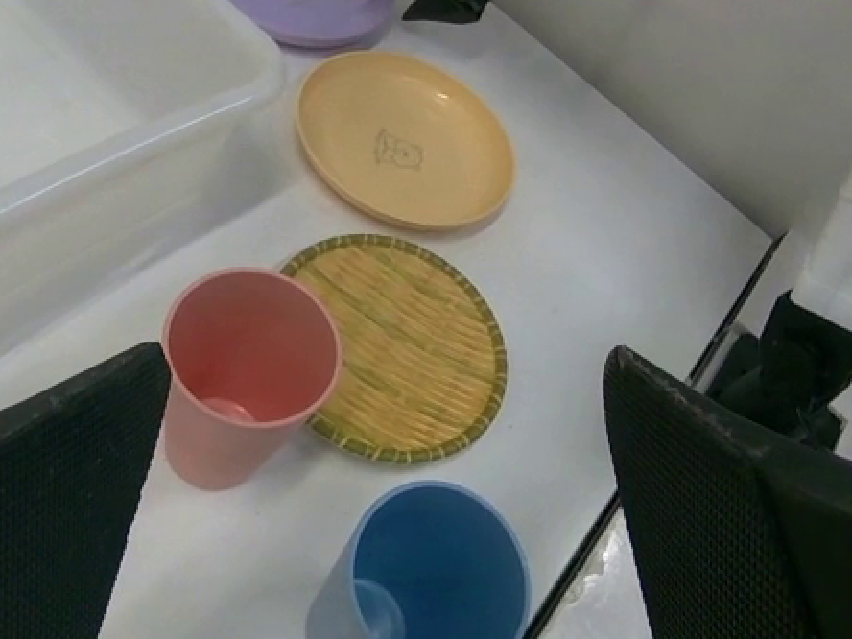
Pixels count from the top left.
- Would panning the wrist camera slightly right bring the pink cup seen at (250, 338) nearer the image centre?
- No
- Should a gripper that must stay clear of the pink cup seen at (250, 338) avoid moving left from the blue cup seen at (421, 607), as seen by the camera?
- Yes
